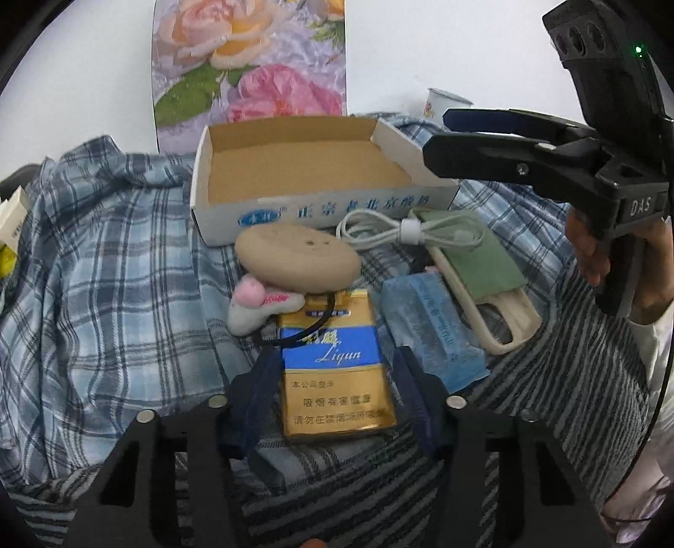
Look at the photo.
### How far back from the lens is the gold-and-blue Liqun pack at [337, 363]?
The camera is 0.129m from the gold-and-blue Liqun pack at [337, 363].

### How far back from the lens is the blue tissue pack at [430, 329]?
The camera is 0.133m from the blue tissue pack at [430, 329].

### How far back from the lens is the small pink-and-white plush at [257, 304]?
The camera is 0.137m from the small pink-and-white plush at [257, 304].

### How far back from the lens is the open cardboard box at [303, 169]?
The camera is 0.272m from the open cardboard box at [303, 169].

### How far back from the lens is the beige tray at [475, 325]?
The camera is 0.149m from the beige tray at [475, 325].

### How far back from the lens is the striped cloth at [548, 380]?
The camera is 0.128m from the striped cloth at [548, 380].

